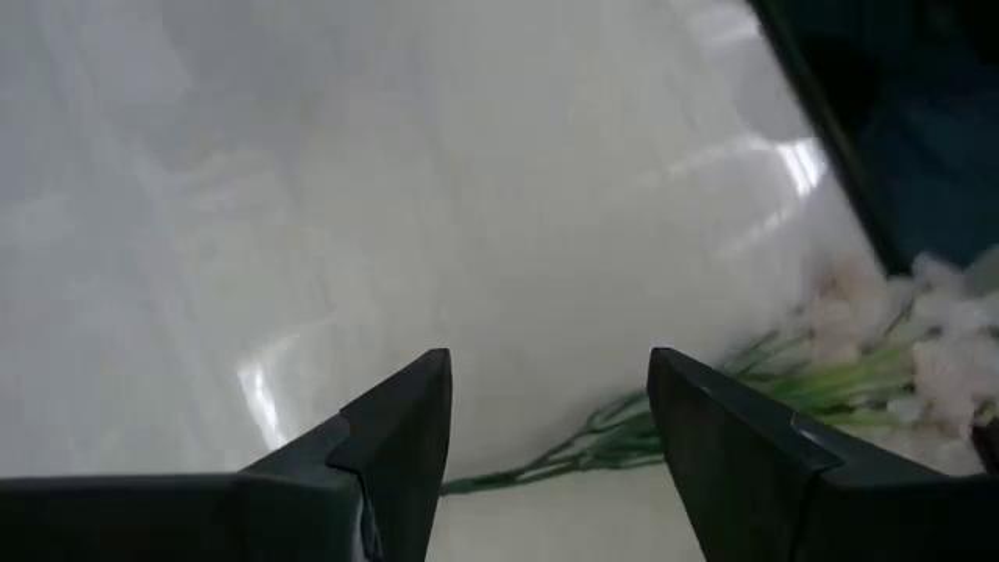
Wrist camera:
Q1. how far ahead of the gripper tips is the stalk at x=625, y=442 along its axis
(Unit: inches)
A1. 4.5

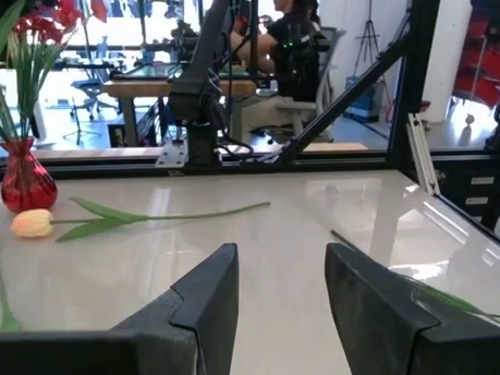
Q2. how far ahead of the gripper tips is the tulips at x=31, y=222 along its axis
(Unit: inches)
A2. 11.5

